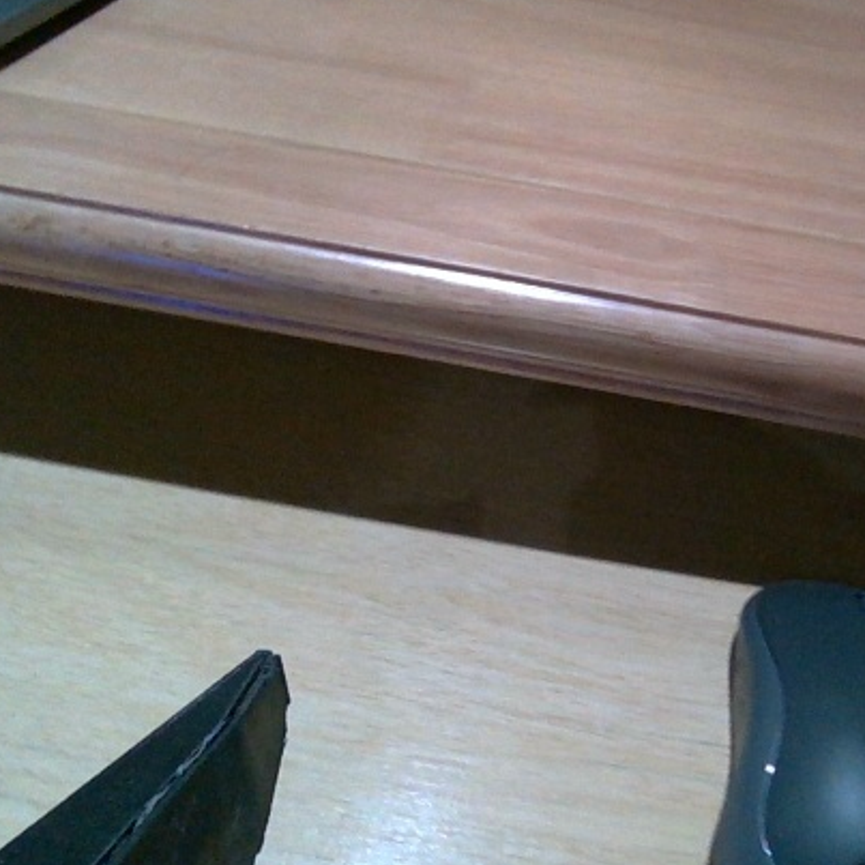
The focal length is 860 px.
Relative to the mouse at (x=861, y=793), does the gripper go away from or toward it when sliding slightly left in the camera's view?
away from
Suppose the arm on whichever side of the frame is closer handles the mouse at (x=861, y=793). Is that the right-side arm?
yes
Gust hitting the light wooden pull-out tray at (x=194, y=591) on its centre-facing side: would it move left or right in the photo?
left
